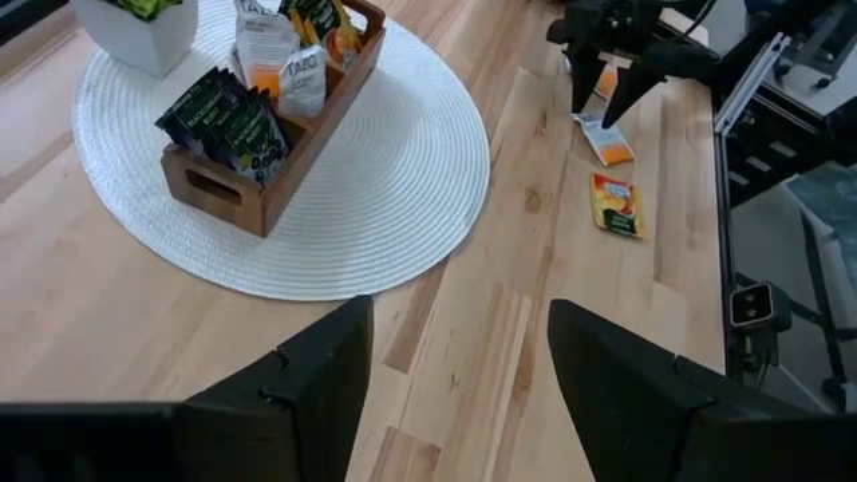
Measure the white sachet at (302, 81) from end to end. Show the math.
Actual size ~ 5.1 cm
Endpoints: (301, 115), (303, 50)
Size in the image = sqrt((303 - 301)**2 + (115 - 50)**2) = 65 px
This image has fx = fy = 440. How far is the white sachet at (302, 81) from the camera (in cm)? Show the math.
Distance = focal length * actual size / size in the image = 440 * 5.1 / 65 = 34.5 cm
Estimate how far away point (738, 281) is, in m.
0.520
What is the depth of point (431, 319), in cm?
36.9
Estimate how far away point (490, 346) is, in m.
0.375
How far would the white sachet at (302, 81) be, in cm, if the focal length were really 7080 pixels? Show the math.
Distance = focal length * actual size / size in the image = 7080 * 5.1 / 65 = 555.5 cm
